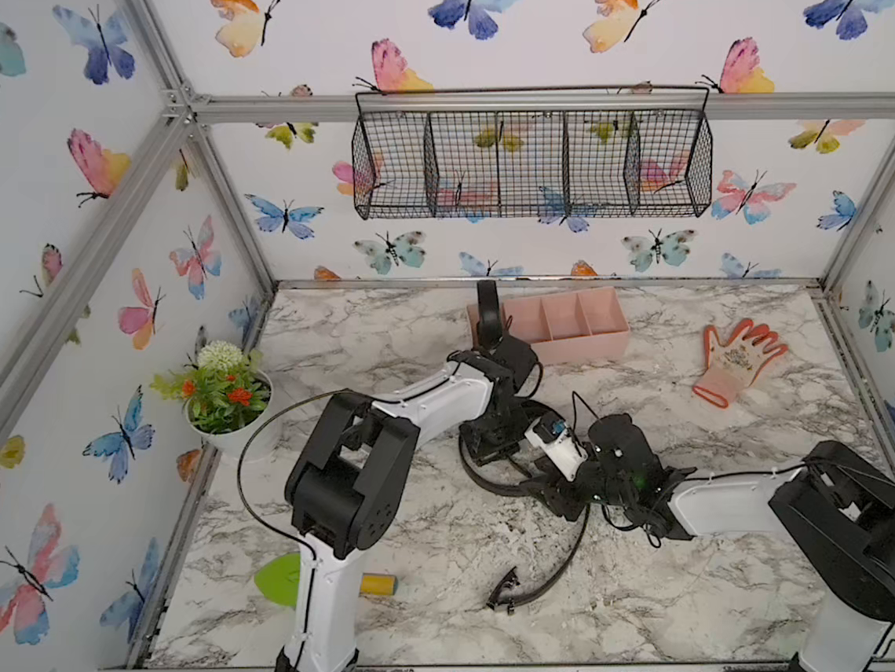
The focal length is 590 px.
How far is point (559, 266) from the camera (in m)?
1.262
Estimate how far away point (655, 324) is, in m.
1.167
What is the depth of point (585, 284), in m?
1.265
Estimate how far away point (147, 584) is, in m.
0.889
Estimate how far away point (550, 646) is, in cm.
80.3
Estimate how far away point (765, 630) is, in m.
0.815
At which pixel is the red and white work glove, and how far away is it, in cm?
(731, 365), 109.1 cm
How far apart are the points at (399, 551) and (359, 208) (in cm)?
52.5
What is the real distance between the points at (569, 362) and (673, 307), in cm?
25.9
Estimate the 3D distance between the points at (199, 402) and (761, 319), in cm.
100.3
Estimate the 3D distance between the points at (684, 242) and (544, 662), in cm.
82.1
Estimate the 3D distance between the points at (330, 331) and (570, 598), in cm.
66.7
